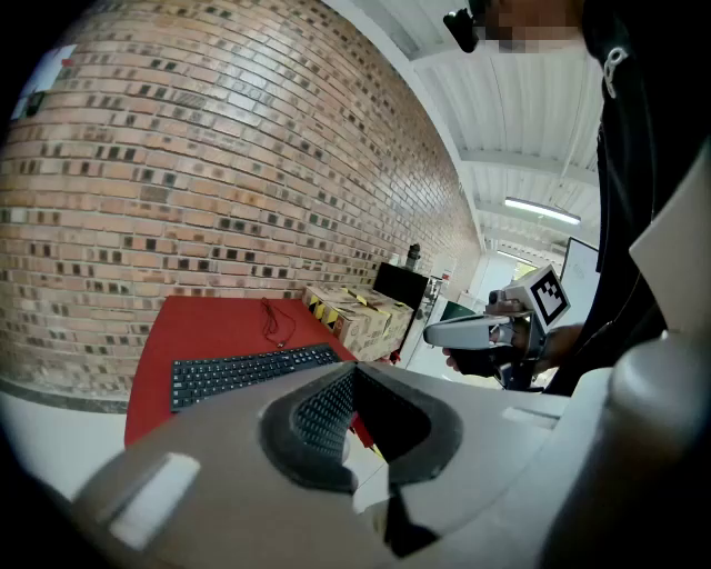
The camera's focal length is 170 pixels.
How much farther the spot at pixel <318, 348> is than the keyboard at <250, 370> from the camera: 17 centimetres.
How much farther the spot at pixel <364, 287> is than the spot at pixel <257, 265> from the camera: 60 centimetres.
How much farther the spot at pixel <473, 221> is than the spot at pixel <398, 231> from the camera: 198 centimetres.
Looking through the camera, the spot at pixel <271, 209> is about 65 centimetres away.
